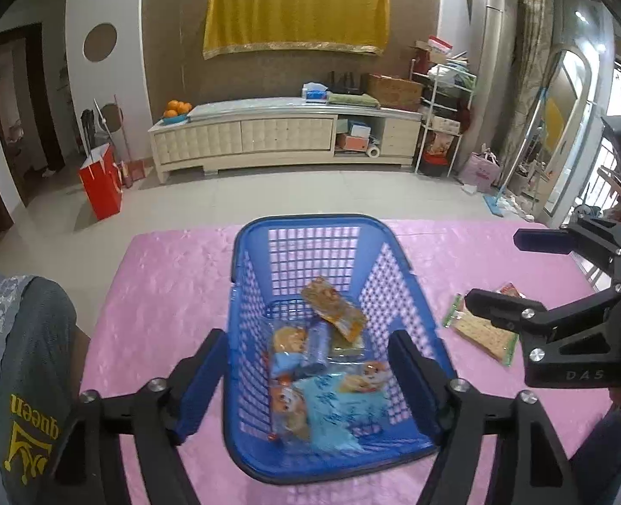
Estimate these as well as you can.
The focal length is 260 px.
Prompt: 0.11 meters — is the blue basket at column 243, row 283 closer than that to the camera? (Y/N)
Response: N

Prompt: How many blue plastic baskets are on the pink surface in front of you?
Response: Just one

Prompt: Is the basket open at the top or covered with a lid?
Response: Open at the top

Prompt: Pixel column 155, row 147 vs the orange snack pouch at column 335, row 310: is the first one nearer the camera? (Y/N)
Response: N

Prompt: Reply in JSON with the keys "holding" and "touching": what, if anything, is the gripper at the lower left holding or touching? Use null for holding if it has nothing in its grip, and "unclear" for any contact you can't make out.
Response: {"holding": null, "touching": "unclear"}

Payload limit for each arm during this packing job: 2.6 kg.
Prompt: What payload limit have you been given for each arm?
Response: The payload limit for each arm is 2.6 kg.

